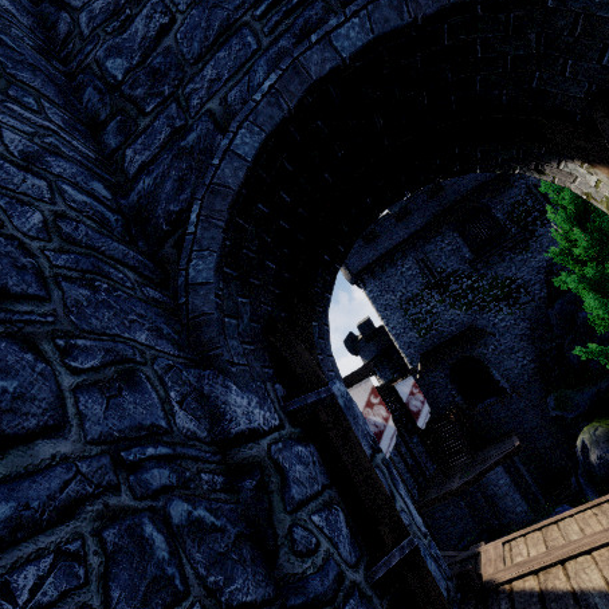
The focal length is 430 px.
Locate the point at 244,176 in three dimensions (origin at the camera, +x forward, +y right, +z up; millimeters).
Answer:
(2814, -385, 806)

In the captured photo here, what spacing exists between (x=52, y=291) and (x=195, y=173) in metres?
1.41

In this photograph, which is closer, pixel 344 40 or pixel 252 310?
pixel 344 40

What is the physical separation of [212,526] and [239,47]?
9.92 ft

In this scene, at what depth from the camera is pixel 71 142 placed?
3.08 m

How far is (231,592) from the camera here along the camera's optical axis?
74.6 inches

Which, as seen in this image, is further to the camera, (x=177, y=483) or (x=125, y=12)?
(x=125, y=12)

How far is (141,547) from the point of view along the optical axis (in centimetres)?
166

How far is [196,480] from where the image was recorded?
213 centimetres

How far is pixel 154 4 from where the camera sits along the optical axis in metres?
3.47

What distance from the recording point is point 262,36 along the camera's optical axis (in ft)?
9.82

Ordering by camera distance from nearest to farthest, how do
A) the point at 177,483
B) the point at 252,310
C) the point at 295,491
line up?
1. the point at 177,483
2. the point at 295,491
3. the point at 252,310

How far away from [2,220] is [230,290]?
130 centimetres

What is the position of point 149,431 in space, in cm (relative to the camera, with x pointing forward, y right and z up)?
(208, -77, -64)

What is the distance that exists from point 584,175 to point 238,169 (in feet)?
9.26

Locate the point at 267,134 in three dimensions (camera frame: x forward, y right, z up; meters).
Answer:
(2.79, -0.23, 1.05)

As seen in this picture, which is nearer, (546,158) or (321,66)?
(321,66)

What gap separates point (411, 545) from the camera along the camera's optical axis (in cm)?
282

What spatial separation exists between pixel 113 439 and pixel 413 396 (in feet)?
75.2

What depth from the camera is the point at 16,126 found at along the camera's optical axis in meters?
2.68

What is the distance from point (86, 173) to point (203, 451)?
2065mm

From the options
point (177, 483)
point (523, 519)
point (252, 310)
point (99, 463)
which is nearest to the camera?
point (99, 463)

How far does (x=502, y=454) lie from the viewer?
2379cm
